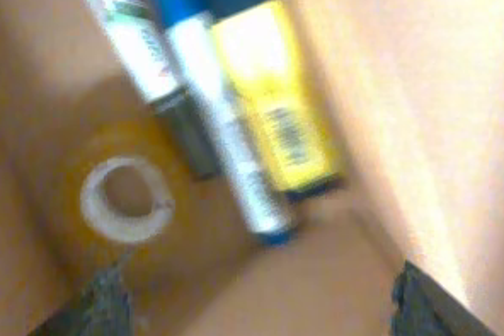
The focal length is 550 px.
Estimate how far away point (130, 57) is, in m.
0.22
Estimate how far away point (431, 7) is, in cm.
15.5
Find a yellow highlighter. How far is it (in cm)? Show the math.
Pixel: (254, 29)
Endpoints: (227, 74), (299, 46)
Size in the image = √((299 − 227)² + (74 − 46)²) = 77 px
Physical size ≈ 3.0 cm
Distance from the camera = focal length × physical size ÷ size in the image = 550 × 3.0 ÷ 77 = 21.4 cm
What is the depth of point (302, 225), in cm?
24.9
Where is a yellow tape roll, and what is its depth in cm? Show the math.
Pixel: (128, 145)
Endpoints: (65, 213), (189, 195)
Size in the image = √((189 − 65)² + (213 − 195)²) = 125 px
Physical size ≈ 5.2 cm
Distance from the camera = focal length × physical size ÷ size in the image = 550 × 5.2 ÷ 125 = 22.9 cm
